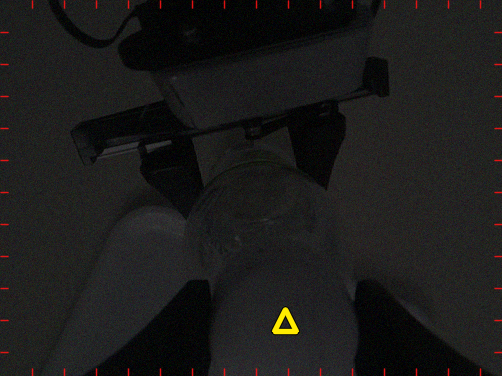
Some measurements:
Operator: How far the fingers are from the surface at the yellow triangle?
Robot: 0.025 m
